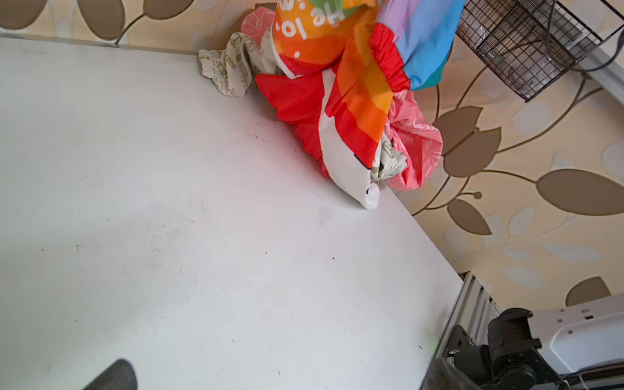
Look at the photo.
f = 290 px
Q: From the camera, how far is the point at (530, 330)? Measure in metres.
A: About 0.436 metres
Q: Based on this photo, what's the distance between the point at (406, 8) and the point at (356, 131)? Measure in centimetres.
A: About 18.7 centimetres
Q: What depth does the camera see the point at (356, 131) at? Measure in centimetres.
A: About 52.8 centimetres
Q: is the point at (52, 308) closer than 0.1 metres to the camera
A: Nope
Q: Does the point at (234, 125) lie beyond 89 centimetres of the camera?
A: Nope
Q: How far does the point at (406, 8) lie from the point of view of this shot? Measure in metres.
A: About 0.380 metres
